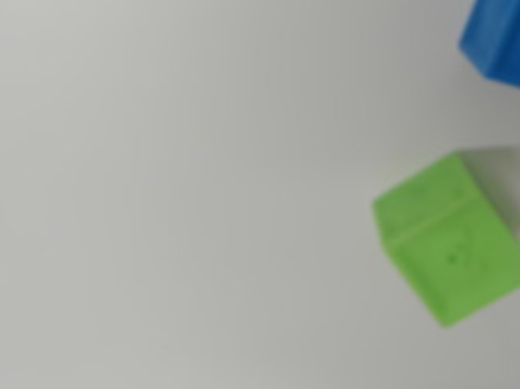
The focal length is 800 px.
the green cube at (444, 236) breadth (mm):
54
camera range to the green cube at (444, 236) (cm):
38.9
